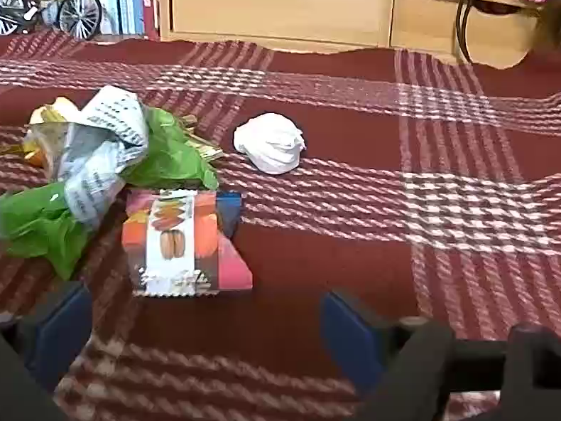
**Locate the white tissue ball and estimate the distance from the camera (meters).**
(270, 142), 0.300 m

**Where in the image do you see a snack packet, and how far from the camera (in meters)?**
(186, 242), 0.210 m

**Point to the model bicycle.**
(40, 3)

